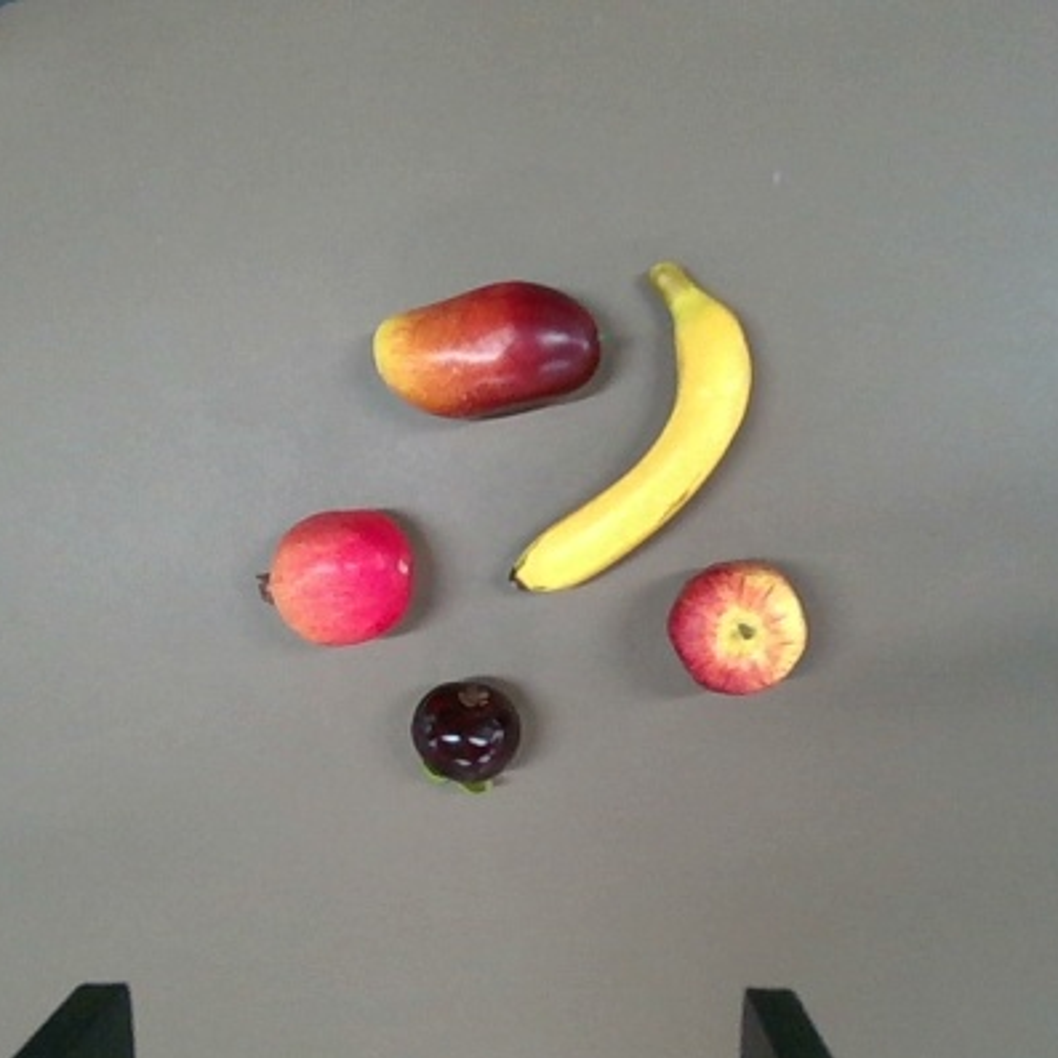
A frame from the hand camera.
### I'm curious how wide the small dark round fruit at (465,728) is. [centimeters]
6 centimeters

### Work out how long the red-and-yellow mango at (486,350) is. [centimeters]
12 centimeters

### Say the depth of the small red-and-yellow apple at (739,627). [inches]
21 inches

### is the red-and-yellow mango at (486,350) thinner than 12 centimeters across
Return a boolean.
true

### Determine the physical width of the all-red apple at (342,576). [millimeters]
81 millimeters

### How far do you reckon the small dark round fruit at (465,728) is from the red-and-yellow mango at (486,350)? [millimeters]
202 millimeters

